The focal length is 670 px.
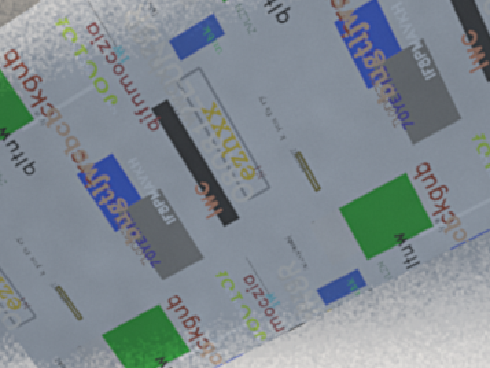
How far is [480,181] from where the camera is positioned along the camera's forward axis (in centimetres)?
21.8

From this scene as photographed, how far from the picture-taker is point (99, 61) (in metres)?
0.213

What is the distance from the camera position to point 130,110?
21.7cm

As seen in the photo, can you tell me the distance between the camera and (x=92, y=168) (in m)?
0.222

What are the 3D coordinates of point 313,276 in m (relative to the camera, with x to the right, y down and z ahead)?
(0.024, 0.032, 0.228)

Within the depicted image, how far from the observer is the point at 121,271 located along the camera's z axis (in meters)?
0.230

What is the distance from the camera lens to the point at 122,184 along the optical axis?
0.731ft

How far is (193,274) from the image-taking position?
0.230m

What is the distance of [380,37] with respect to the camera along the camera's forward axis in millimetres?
208

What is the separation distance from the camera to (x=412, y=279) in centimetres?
26.0

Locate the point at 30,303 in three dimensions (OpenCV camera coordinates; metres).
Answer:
(-0.075, 0.042, 0.235)

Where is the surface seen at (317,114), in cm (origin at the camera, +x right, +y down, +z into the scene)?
(2.3, -2.2, 21.5)
